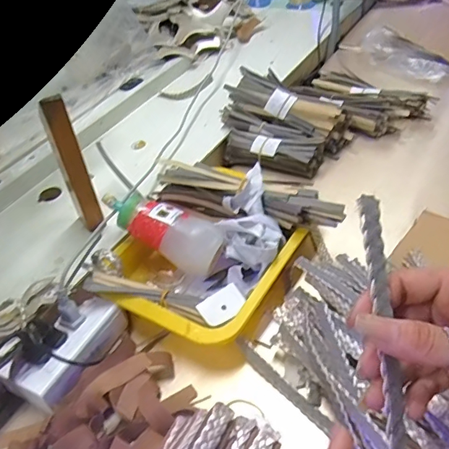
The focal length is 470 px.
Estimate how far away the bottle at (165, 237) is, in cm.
57.6
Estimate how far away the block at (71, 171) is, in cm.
56.6
